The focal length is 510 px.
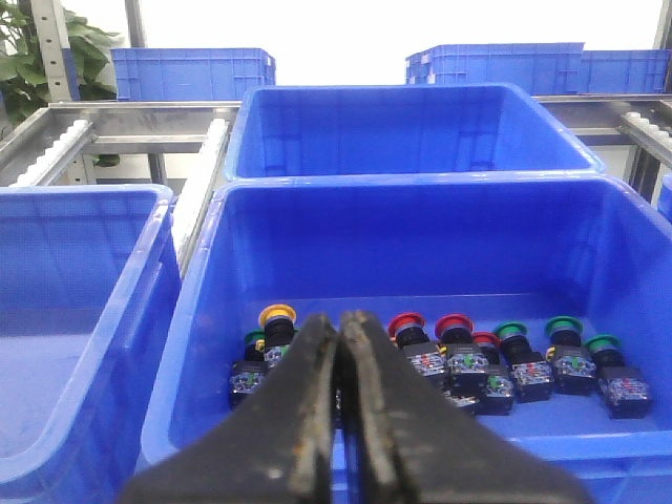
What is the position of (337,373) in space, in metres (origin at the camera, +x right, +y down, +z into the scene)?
(0.000, 0.031, 0.109)

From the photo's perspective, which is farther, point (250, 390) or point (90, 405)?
point (250, 390)

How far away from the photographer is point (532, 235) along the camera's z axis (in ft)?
1.922

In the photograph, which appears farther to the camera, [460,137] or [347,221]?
[460,137]

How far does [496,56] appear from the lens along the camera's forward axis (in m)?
1.508

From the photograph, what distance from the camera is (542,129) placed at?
0.700 metres

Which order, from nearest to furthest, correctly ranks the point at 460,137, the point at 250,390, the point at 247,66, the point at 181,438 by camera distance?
1. the point at 181,438
2. the point at 250,390
3. the point at 460,137
4. the point at 247,66

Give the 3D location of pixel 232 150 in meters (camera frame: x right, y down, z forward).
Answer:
(-0.125, -0.094, 0.620)

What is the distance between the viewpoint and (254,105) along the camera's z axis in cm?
78.2

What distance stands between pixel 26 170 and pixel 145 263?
0.782 m

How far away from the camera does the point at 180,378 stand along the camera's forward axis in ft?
1.081

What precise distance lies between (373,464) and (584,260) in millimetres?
595

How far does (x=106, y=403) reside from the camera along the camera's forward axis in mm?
360

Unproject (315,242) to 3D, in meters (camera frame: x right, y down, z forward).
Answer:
(-0.024, 0.015, 0.577)

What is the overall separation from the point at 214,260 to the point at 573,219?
1.286 feet

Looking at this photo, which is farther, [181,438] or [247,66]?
[247,66]

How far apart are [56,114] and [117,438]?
100.4 centimetres

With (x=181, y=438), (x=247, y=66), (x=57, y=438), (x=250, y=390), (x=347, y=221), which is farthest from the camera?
(x=247, y=66)

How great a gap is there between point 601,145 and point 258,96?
815 mm

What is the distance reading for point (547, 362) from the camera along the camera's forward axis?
524 mm

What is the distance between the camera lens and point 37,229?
55.1cm

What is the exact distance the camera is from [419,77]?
171.2cm

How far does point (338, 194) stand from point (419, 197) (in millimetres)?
87
